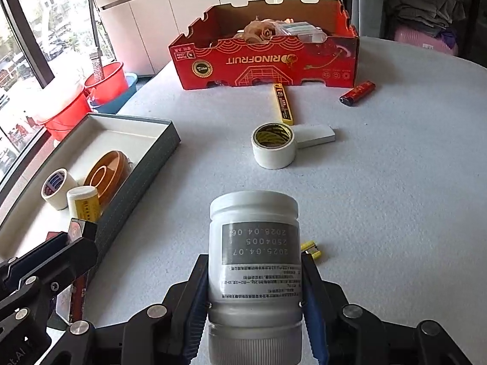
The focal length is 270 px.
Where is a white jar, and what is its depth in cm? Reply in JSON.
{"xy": [255, 265], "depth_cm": 9.1}
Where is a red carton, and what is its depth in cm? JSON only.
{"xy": [266, 65], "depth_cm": 36.8}
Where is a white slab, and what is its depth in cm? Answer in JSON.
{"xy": [315, 135], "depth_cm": 30.4}
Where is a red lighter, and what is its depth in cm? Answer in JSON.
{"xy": [358, 92], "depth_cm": 34.8}
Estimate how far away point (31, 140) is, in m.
1.150
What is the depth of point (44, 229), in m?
0.281
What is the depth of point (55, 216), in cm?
29.0
